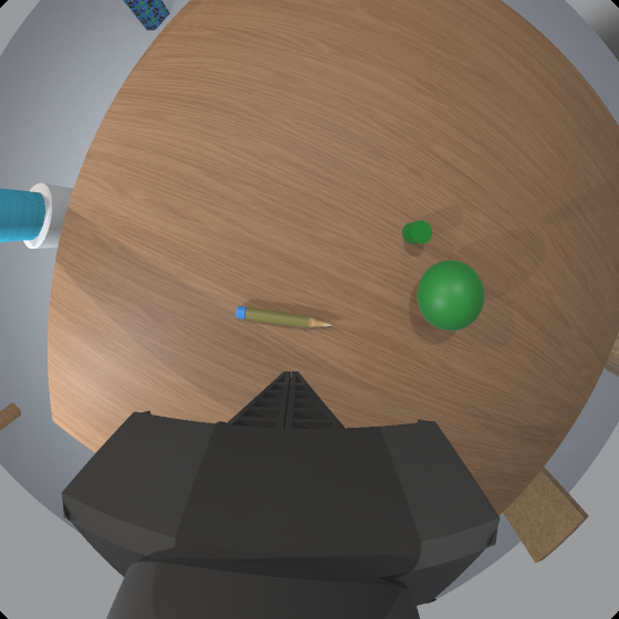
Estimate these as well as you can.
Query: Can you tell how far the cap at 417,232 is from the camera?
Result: 22.5cm
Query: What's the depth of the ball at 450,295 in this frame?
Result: 20.0cm
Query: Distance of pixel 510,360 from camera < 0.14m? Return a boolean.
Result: false
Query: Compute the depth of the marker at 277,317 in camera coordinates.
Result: 25.1cm
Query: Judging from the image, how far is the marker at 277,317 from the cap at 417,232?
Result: 15.2cm
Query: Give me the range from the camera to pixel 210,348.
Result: 26.9cm
